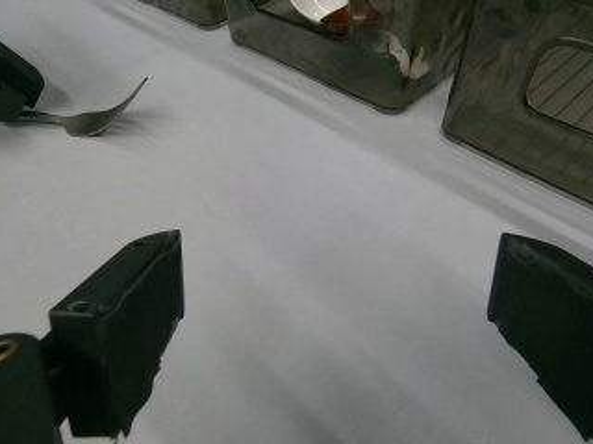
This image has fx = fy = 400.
Of pixel 52,123 and pixel 434,370, which one is farther from the camera?
Answer: Pixel 52,123
how far is pixel 52,123 from pixel 434,370 in real life
Answer: 9.7 inches
Is the distance from the camera to pixel 175,132 smaller than the distance from the camera to pixel 573,178?
Answer: No
